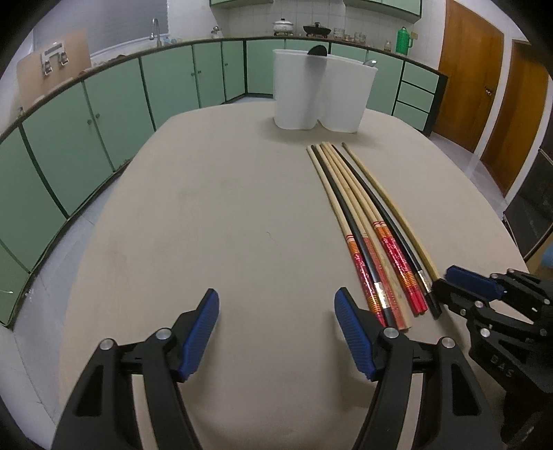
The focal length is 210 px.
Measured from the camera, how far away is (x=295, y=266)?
14.7cm

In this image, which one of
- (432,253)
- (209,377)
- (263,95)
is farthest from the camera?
(263,95)

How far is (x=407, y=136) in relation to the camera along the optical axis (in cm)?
32.6

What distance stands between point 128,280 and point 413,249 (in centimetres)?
24.0

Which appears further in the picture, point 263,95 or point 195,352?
point 263,95

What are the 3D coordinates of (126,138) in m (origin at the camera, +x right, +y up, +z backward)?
(-0.997, 0.640, -1.038)

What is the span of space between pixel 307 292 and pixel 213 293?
0.200 feet

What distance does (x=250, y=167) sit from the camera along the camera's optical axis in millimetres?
223

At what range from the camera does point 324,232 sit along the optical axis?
0.167 metres

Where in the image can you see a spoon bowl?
(370, 62)

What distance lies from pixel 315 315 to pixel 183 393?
0.096 meters

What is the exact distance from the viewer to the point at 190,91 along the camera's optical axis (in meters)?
1.345

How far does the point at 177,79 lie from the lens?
116.3cm

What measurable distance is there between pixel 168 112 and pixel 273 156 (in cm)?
156.3

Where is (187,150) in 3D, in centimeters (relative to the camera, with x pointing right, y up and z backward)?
(-12.0, 11.3, -25.1)

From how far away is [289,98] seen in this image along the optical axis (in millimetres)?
248

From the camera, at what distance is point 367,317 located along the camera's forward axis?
0.281ft

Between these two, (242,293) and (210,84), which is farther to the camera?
(210,84)
